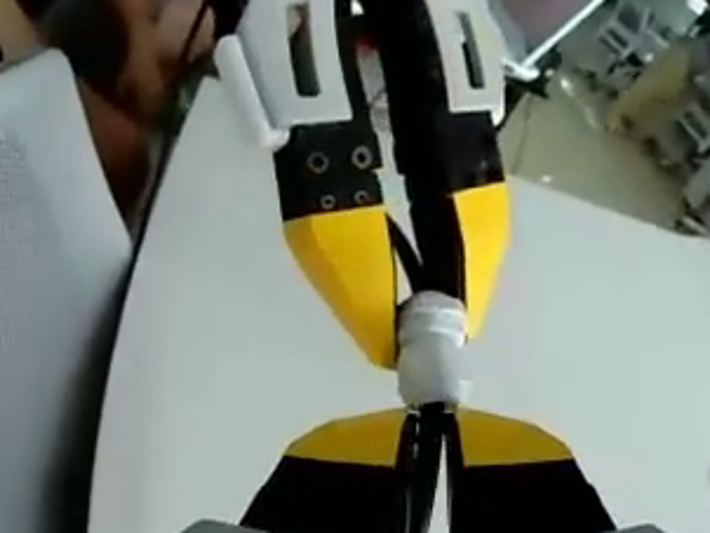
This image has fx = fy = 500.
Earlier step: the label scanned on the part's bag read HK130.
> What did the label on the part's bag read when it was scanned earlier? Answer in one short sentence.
The label read HK130.
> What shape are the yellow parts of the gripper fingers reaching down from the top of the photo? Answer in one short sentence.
They taper downward to narrow tips.
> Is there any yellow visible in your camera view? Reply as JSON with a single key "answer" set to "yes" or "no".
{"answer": "yes"}
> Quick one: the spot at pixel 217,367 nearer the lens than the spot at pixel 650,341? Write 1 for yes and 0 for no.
1
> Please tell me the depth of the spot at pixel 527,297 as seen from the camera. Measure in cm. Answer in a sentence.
From the lens, the spot at pixel 527,297 is about 49.6 centimeters away.
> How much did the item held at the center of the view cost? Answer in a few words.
Can't tell from the photo.
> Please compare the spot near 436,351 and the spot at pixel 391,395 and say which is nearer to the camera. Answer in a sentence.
Between the spot near 436,351 and the spot at pixel 391,395, the one closer to the camera is the spot near 436,351.
